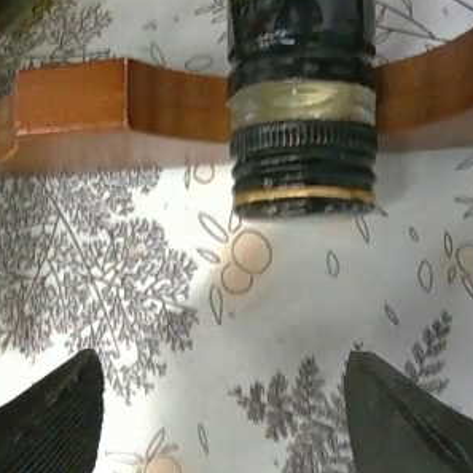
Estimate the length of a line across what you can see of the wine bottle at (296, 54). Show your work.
Real size ~ 2.7 cm
Opposite edges: (229, 55), (372, 54)
Size in pixels = sqrt((372 - 229)**2 + (55 - 54)**2) = 143 px
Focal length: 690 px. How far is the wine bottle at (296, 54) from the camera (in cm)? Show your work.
Distance = focal length * real size / size in pixels = 690 * 2.7 / 143 = 13.0 cm
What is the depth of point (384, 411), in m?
0.114
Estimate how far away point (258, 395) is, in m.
0.168
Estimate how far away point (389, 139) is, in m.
0.147
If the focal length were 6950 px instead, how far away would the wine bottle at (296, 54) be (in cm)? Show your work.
Distance = focal length * real size / size in pixels = 6950 * 2.7 / 143 = 131.2 cm
